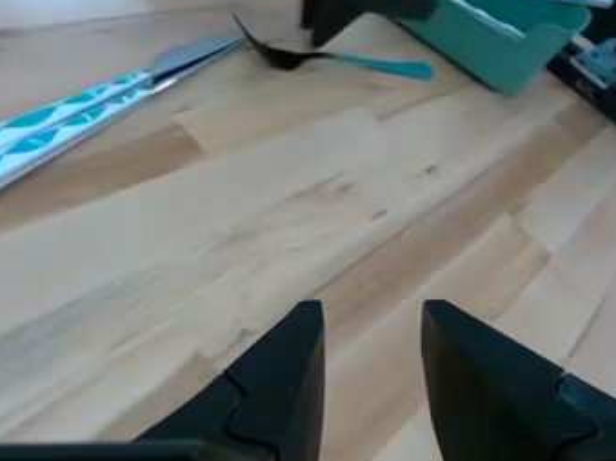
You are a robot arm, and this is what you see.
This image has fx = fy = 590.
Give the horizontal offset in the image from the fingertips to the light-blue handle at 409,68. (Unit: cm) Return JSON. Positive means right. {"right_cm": 6.7}
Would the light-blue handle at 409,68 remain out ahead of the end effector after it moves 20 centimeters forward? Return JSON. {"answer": true}
